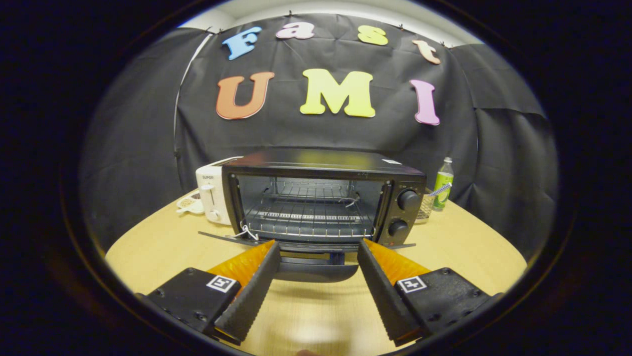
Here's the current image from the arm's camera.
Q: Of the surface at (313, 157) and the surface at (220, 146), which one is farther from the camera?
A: surface at (220, 146)
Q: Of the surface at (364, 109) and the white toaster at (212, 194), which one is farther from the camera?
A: surface at (364, 109)
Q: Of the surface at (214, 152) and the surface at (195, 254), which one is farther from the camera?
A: surface at (214, 152)
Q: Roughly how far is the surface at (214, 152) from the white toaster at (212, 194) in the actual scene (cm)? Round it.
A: 49
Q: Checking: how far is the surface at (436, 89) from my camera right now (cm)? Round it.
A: 58
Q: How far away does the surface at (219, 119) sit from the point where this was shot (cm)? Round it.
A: 65
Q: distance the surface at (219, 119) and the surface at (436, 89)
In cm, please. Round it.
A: 116
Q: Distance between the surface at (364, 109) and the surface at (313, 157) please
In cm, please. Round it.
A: 52
